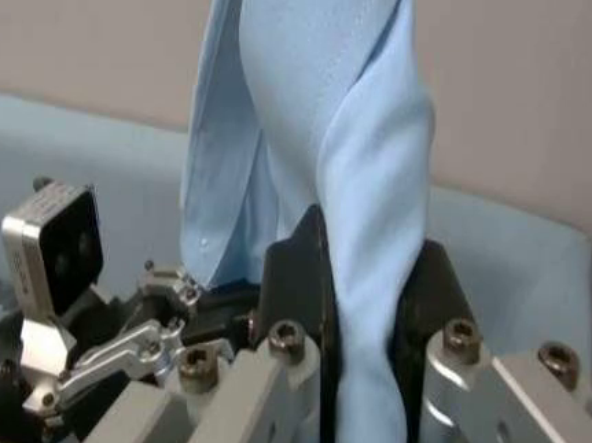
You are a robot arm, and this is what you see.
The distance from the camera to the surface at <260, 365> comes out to 8.1 centimeters.
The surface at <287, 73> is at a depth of 13.5 centimeters.
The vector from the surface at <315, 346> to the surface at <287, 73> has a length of 6.7 centimeters.
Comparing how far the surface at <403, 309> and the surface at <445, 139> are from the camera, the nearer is the surface at <403, 309>.
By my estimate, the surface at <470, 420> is 8.7 centimeters from the camera.
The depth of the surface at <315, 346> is 9.5 centimeters.
